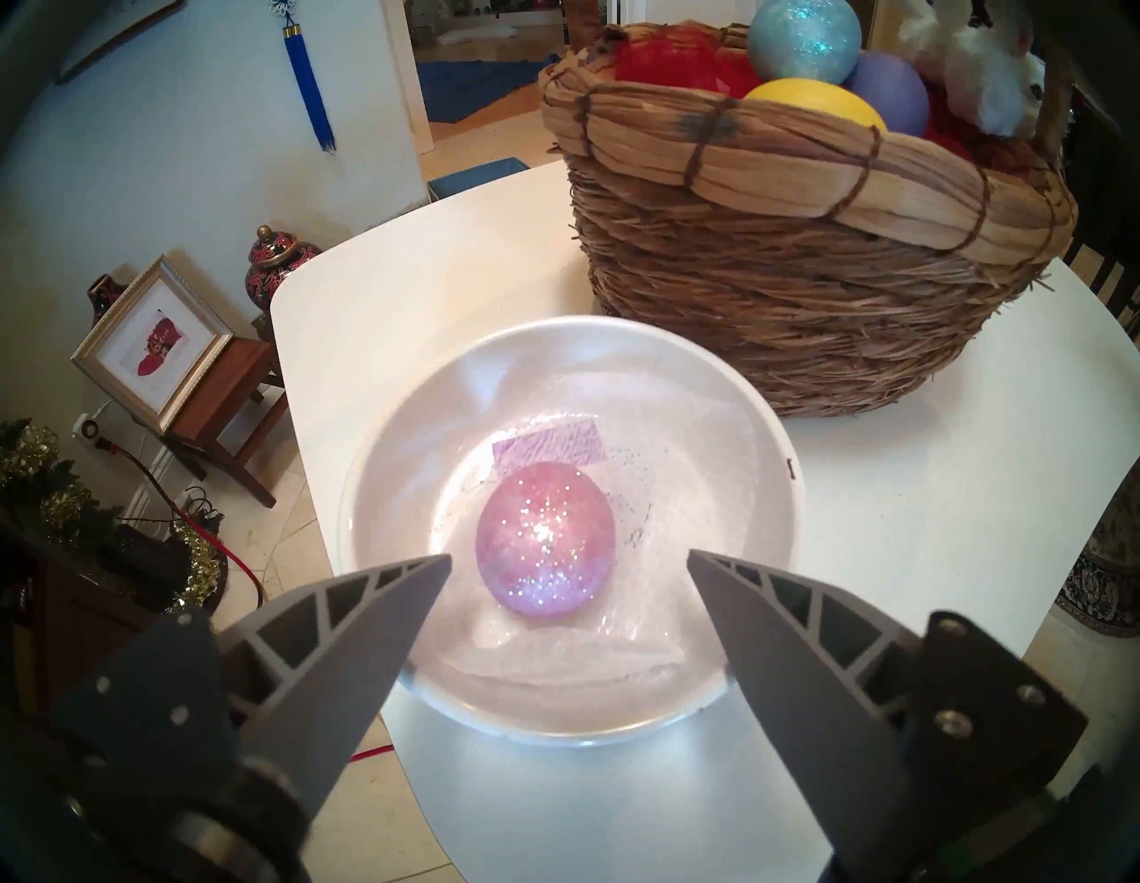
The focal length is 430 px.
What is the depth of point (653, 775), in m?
0.125
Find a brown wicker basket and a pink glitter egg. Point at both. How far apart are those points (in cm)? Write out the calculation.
Brown wicker basket: at (837, 256), depth ≈ 11.6 cm
Pink glitter egg: at (544, 535), depth ≈ 11.5 cm
Offset across the image ≈ 11.6 cm
Depth offset = 11.6 - 11.5 = 0.1 cm
Total distance = √(offset across the image² + depth offset²) = √(11.6² + 0.1²) = 11.6 cm
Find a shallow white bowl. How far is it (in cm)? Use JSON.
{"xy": [698, 470], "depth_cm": 16.3}
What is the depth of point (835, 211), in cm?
10.3
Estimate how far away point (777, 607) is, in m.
0.081
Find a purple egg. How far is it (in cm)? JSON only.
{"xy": [884, 81], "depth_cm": 12.2}
